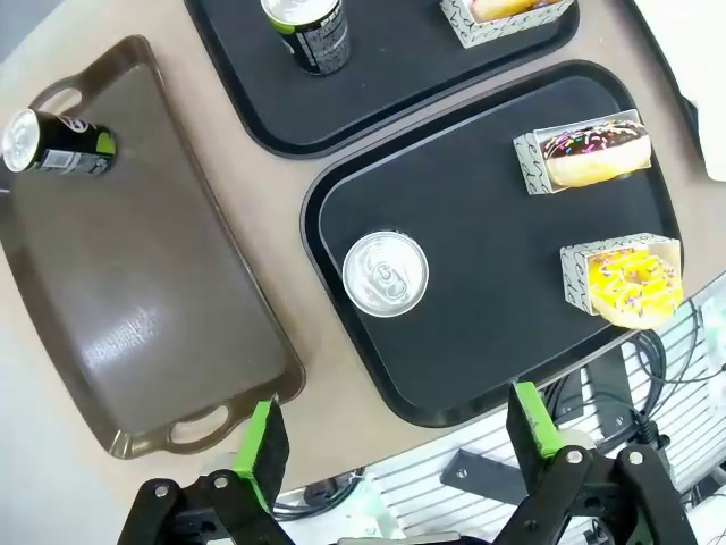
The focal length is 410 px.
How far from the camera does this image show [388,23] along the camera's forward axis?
0.312m

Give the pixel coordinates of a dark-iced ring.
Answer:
[591,154]

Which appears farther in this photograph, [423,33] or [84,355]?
[84,355]

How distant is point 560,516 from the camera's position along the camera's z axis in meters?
0.071

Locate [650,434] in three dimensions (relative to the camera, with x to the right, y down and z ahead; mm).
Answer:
(469, 236, 548)

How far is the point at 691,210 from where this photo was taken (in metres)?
0.346

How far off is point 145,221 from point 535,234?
0.371 meters

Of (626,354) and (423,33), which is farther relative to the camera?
(626,354)

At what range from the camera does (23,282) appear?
35.5 centimetres

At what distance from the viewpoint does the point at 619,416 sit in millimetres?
555

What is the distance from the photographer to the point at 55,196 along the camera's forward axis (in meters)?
0.348

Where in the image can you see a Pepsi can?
(387, 274)

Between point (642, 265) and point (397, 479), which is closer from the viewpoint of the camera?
point (642, 265)

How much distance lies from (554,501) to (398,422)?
0.333 m

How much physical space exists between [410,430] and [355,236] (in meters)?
0.201

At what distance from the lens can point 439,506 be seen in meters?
0.596

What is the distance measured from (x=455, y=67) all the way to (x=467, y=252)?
16.8 centimetres

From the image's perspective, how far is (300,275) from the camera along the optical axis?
365 mm

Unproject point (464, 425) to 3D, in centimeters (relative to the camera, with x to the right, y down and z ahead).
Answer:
(9.5, 13.3, 39.3)
